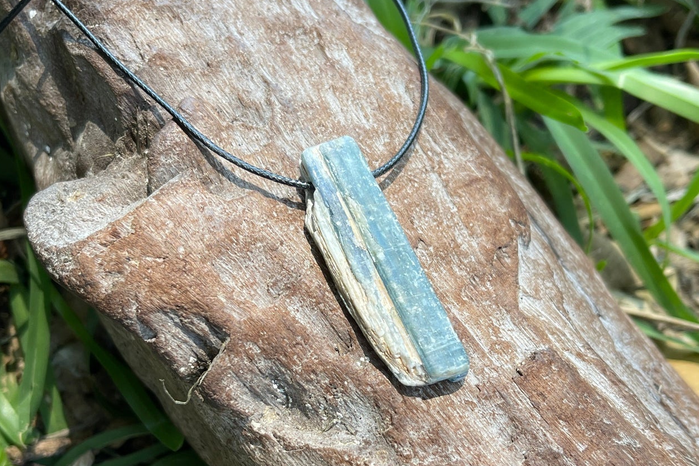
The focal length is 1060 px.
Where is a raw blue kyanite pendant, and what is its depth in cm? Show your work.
Position in the image: (378, 267)
Opposite edges: (317, 146), (436, 381)
Apparent size = √((436 - 317)² + (381 - 146)²) = 263 px
Physical size ≈ 4.7 cm
Distance from the camera = focal length · physical size / apparent size = 1060 · 4.7 / 263 = 18.9 cm
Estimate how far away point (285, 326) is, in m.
0.186
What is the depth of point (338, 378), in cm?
18.4
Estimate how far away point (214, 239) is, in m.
0.188
